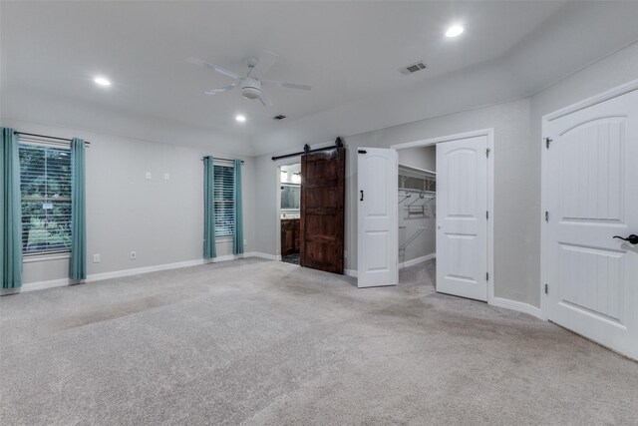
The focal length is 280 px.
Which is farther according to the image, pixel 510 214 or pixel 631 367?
pixel 510 214

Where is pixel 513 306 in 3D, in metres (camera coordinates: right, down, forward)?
(2.25, 1.08, 3.28)

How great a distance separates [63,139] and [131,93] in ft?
5.15

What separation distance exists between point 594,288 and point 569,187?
95 cm

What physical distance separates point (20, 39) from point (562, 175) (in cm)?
533

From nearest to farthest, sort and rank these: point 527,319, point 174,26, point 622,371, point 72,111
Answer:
point 622,371 → point 174,26 → point 527,319 → point 72,111

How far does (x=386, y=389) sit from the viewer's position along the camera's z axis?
1819 millimetres

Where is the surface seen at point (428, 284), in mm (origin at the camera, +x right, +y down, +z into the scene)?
(1664, 1094, 4332)

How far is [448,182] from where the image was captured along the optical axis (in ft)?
12.5

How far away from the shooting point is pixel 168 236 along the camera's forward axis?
5.55m

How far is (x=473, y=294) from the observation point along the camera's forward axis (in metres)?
3.63

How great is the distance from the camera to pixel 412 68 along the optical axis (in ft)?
10.6

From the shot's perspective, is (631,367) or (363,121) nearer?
(631,367)

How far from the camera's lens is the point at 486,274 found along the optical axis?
11.5ft

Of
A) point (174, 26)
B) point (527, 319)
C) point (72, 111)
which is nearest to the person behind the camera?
point (174, 26)

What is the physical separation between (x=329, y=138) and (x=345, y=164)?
613 mm

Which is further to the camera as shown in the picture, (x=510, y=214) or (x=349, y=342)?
(x=510, y=214)

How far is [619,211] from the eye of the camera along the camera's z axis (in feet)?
7.69

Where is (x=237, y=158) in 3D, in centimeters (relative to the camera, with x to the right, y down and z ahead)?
(-189, -127, 659)

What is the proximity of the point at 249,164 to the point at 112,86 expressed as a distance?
337 cm

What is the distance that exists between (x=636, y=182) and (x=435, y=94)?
2.16 m

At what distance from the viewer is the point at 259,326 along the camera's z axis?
282cm

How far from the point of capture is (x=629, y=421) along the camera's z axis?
1.56 meters
